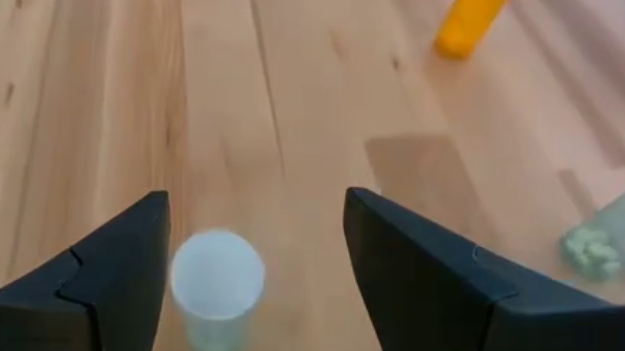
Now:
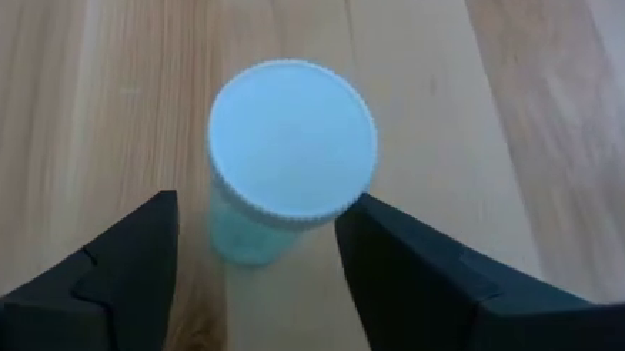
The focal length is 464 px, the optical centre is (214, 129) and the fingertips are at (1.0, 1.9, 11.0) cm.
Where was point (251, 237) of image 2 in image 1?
[216, 332]
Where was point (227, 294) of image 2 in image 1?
out of view
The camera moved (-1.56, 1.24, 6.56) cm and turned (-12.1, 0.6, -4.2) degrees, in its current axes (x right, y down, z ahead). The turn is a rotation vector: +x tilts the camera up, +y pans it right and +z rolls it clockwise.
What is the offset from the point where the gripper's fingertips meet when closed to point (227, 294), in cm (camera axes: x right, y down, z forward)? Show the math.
Match in image 1: out of view, so can't triangulate
Depth: about 12.1 cm
Right of the camera = (x - centre x) * depth / focal length = (227 - 214) * 12.1 / 464 = 0.3 cm
Down from the camera = (y - centre y) * depth / focal length = (294 - 129) * 12.1 / 464 = 4.3 cm
From the fingertips = (right, down, depth) - fingertips = (0.3, 4.3, 12.1) - (1.0, 1.9, 11.0) = (-0.7, 2.4, 1.1) cm
Would the fingertips close on that exact spot? no
